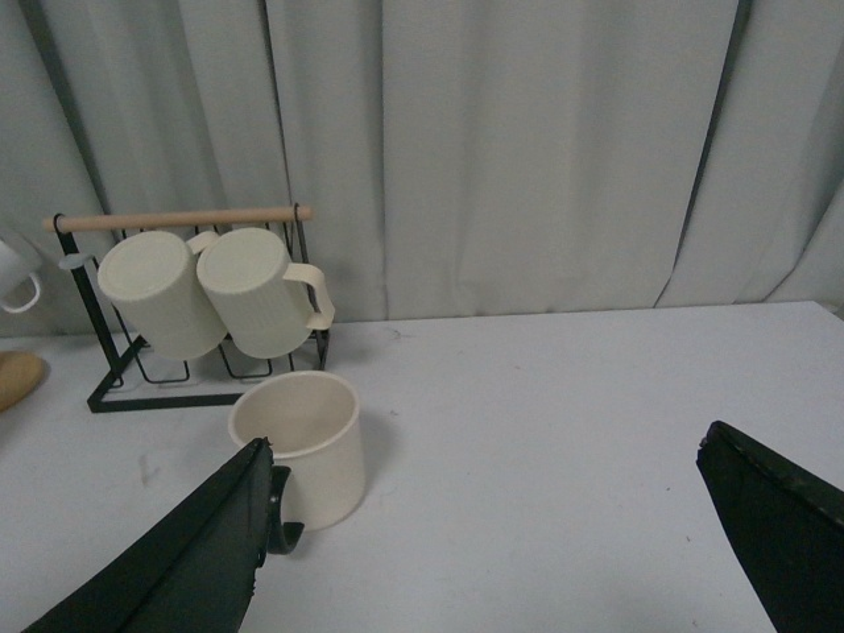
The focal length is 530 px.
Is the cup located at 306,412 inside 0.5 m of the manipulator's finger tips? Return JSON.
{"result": true}
